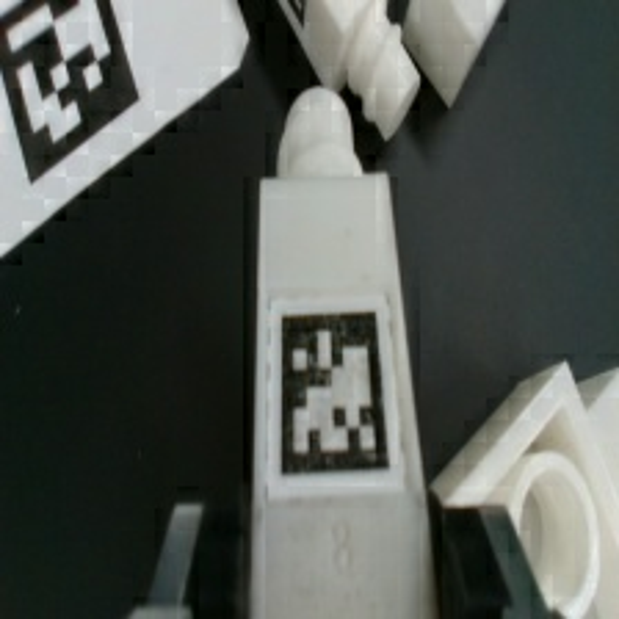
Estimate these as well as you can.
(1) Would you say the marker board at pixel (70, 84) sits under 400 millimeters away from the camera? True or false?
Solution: True.
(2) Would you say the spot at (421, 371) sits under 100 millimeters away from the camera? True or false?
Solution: False.
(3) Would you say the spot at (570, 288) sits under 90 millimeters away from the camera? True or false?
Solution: False.
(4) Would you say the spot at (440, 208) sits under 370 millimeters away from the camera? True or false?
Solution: True.
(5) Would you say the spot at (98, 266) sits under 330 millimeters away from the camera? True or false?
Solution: True.
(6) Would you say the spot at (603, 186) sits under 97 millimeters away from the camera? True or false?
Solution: False.
